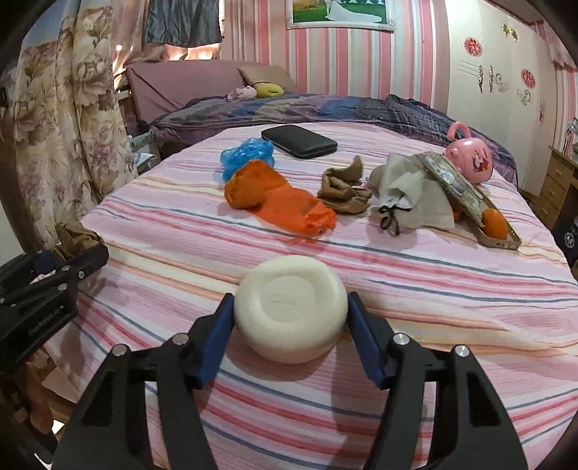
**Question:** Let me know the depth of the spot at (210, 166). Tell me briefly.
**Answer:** 31.8 centimetres from the camera.

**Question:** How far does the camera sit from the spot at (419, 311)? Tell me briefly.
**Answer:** It's about 11.2 centimetres away.

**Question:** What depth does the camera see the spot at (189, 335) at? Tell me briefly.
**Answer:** Estimated at 7.6 centimetres.

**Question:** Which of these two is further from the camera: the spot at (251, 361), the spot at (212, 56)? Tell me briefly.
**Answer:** It would be the spot at (212, 56).

